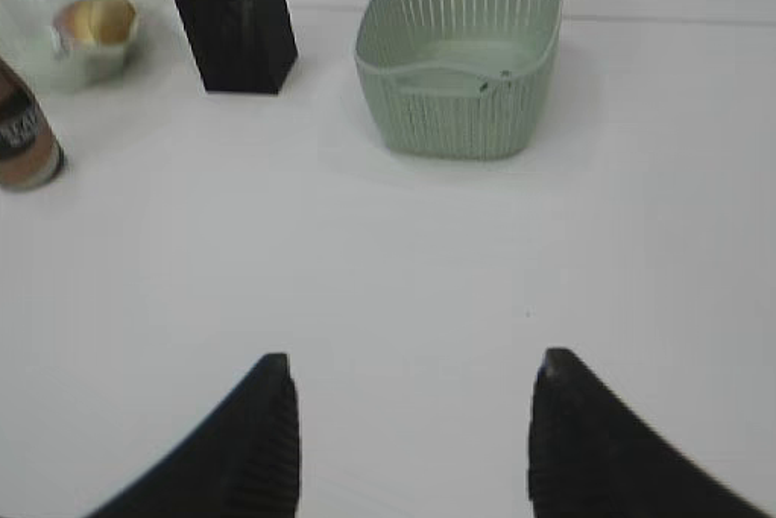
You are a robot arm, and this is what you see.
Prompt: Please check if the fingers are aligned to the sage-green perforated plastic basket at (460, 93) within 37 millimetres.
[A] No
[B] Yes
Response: [A]

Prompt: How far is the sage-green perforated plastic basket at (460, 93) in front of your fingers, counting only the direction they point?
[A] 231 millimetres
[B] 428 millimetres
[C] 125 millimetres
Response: [B]

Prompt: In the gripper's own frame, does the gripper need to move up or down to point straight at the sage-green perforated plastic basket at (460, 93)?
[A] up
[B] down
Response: [B]

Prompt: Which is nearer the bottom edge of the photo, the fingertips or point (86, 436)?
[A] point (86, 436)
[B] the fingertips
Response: [A]

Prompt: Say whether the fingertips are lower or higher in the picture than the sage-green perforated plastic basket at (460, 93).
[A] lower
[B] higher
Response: [A]

